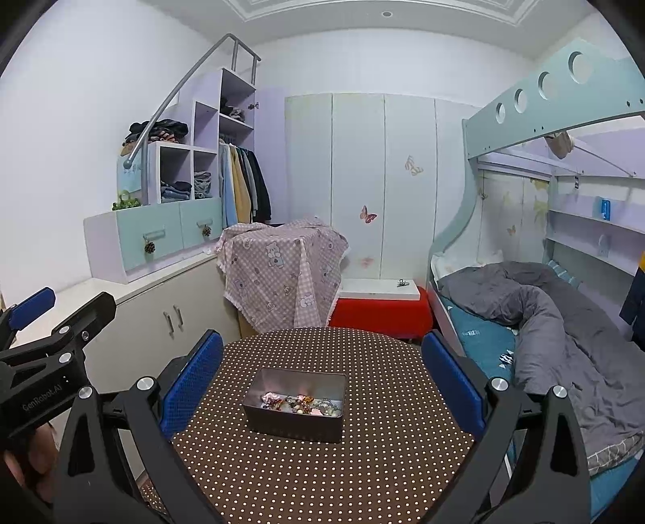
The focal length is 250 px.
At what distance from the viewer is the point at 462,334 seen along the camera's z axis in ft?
3.359

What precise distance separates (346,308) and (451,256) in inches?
35.72

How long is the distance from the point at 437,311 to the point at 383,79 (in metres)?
1.761

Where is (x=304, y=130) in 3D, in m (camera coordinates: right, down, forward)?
(-0.124, -1.020, 1.730)

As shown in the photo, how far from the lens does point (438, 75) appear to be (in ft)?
4.584

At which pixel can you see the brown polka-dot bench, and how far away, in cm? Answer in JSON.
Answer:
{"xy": [323, 476], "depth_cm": 24.0}

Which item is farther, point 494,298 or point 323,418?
point 494,298

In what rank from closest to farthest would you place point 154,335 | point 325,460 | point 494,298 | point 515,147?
point 325,460 < point 154,335 < point 494,298 < point 515,147

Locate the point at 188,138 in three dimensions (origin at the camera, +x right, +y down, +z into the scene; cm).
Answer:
(-69.6, -65.7, 106.0)

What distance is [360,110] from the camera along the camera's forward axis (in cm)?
161.1

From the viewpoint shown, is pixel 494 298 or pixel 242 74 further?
pixel 242 74

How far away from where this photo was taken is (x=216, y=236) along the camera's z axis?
1360mm

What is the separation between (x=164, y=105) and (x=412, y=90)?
1.695 metres

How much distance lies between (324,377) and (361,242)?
157.7 centimetres

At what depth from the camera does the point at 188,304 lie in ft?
3.337

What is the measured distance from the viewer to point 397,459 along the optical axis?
25.4 centimetres

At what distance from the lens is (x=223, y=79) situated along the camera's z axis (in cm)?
127.3

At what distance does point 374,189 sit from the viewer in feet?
5.773
